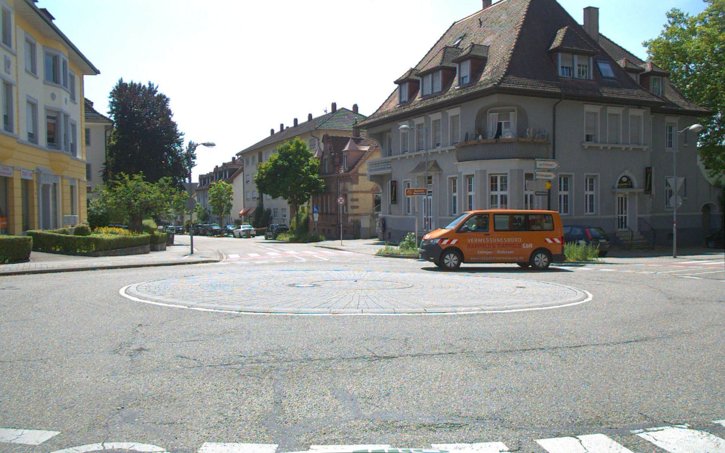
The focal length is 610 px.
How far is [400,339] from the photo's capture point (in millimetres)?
7385

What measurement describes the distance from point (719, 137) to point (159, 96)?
45.9 metres

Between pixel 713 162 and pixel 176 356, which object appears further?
pixel 713 162

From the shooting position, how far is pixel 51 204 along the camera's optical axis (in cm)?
3417

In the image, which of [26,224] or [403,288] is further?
[26,224]

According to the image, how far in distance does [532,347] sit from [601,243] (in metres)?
23.7

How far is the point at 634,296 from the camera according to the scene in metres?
12.3

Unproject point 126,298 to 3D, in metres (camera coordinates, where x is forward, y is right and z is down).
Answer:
(11.08, -4.40, 1.32)

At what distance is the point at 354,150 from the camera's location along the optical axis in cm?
5419

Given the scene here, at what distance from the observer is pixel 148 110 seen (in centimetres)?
5518

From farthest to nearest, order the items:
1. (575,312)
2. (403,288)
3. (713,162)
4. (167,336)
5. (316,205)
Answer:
1. (316,205)
2. (713,162)
3. (403,288)
4. (575,312)
5. (167,336)

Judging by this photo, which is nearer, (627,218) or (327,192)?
(627,218)

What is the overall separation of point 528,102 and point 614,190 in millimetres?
7877

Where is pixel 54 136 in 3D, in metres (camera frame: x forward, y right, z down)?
(37.15, -19.13, -5.04)

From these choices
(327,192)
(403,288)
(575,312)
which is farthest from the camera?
(327,192)

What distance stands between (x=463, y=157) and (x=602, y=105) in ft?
29.4

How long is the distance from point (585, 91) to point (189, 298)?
95.9 ft

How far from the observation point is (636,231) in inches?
1447

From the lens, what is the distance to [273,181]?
5482cm

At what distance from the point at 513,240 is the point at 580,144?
17100mm

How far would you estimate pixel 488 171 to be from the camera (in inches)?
1279

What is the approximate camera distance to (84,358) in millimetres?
6497

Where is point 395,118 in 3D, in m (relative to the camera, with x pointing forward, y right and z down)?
(41.53, 1.81, -6.76)
